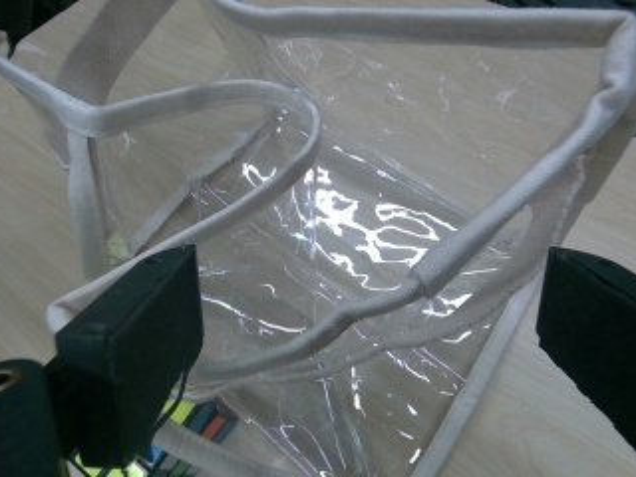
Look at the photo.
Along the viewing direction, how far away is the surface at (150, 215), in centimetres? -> 33.6 cm.
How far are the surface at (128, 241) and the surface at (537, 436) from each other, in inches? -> 11.6 in.
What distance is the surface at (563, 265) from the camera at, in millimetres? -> 85 mm.
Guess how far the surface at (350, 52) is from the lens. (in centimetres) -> 40.4 cm.
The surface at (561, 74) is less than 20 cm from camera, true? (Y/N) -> N.
